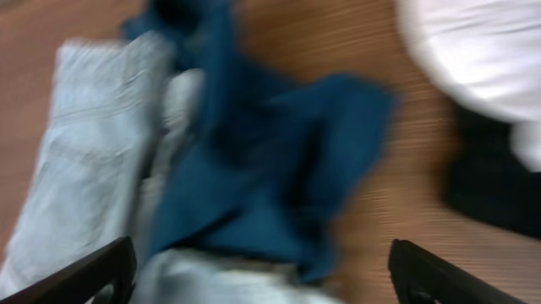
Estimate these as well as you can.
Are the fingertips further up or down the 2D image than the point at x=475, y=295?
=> Up
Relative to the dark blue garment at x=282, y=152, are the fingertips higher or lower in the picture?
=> Lower
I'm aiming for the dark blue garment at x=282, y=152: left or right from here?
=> Right
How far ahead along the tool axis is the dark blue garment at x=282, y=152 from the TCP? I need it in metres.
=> 0.120 metres
